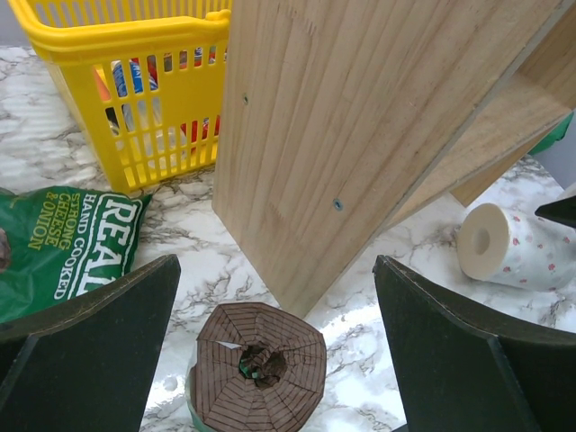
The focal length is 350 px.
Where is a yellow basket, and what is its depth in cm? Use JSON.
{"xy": [153, 134], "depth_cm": 39.3}
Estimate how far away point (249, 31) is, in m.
0.27
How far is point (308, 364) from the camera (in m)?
0.29
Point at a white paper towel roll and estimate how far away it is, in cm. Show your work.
Pixel: (513, 247)
Opposite edges: (509, 285), (526, 215)
Apparent size = √((526 - 509)² + (285 - 215)²) = 72 px
Real size ≈ 10.0 cm
Depth = focal length × real size / apparent size = 350 × 10.0 / 72 = 48.6 cm
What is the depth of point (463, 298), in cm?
9.8
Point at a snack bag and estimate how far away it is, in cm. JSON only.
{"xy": [68, 238], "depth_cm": 38.1}
